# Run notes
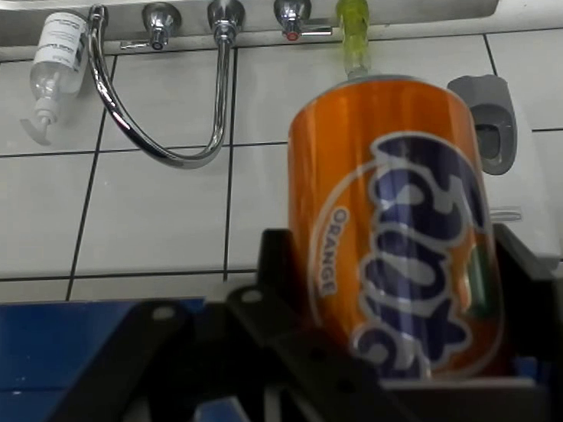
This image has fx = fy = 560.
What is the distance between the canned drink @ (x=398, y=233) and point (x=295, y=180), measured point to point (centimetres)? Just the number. 3.7
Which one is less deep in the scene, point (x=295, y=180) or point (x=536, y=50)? point (x=295, y=180)
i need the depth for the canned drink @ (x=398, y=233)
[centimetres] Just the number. 13.1
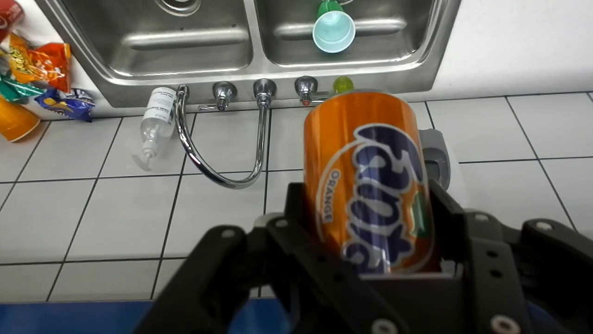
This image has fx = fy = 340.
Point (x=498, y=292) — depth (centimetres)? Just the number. 7.9
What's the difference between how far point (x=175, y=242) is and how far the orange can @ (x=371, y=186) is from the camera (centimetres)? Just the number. 56.1
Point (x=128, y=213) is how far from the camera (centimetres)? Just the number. 74.1
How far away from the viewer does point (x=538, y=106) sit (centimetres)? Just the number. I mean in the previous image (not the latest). 82.5
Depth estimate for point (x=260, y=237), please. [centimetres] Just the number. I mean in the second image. 12.1
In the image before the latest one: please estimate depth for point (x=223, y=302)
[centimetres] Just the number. 12.4
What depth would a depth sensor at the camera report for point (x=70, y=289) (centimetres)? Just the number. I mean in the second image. 64.9
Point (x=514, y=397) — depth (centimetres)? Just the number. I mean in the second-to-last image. 9.3
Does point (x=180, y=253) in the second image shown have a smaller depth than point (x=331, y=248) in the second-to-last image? no
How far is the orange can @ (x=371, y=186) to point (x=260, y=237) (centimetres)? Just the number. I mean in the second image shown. 4.6
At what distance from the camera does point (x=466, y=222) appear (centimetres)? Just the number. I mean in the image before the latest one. 13.4
